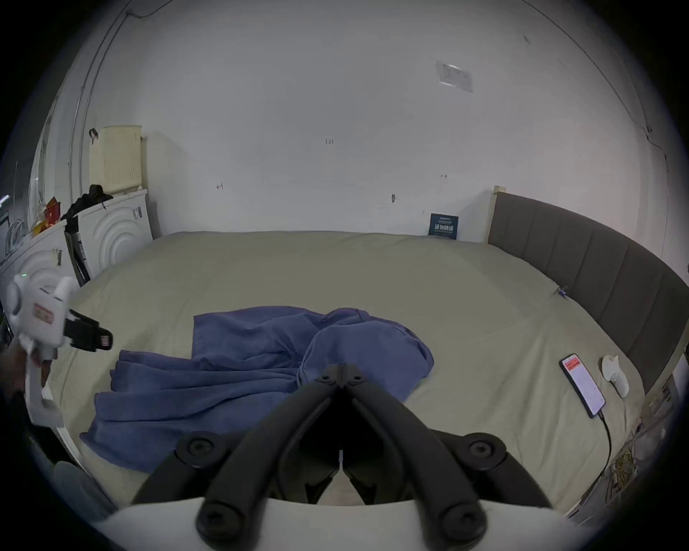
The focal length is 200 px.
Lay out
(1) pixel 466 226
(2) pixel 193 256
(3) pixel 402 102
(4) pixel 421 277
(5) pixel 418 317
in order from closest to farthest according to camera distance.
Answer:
(5) pixel 418 317, (4) pixel 421 277, (2) pixel 193 256, (3) pixel 402 102, (1) pixel 466 226

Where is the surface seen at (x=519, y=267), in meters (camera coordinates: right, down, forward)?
(0.679, -0.033, 0.602)

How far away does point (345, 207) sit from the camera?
1.011m

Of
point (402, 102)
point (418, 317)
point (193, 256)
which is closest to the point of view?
point (418, 317)

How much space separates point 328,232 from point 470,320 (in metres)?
0.763

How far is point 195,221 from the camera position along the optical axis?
104.4 cm

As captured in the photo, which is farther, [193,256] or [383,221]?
[383,221]

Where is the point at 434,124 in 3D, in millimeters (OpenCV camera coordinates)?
(461, -779, 792)

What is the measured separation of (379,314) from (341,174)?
2.602 feet

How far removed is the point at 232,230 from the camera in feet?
3.514

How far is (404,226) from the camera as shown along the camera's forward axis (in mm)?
1046

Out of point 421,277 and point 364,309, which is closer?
point 364,309

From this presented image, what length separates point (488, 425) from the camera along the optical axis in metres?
0.182

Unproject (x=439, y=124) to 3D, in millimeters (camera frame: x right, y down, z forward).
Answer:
(488, -783, 791)

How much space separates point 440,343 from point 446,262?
1.399 feet

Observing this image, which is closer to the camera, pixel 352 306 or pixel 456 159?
pixel 352 306

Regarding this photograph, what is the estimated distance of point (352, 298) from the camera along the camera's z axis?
0.455 metres

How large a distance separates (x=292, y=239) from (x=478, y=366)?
81.8 centimetres

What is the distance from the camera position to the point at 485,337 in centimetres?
33.4

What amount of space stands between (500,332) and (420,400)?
251 millimetres

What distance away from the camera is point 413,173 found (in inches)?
36.27

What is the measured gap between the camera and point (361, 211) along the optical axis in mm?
1020

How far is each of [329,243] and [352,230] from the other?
0.278 metres
